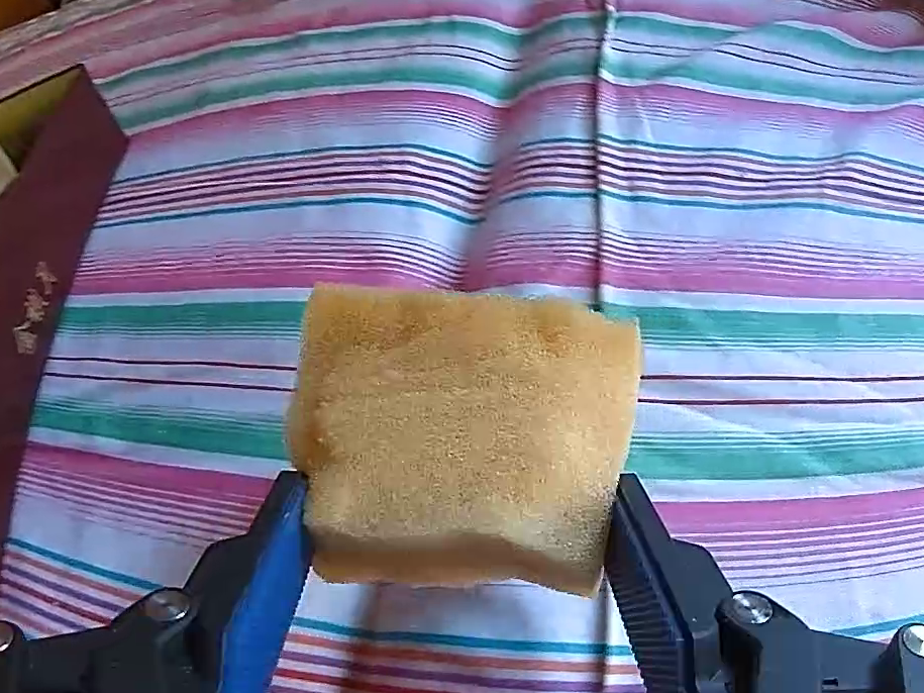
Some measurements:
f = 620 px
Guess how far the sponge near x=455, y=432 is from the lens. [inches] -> 4.3 inches.
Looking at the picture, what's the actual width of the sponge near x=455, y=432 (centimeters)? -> 6.3 centimeters.
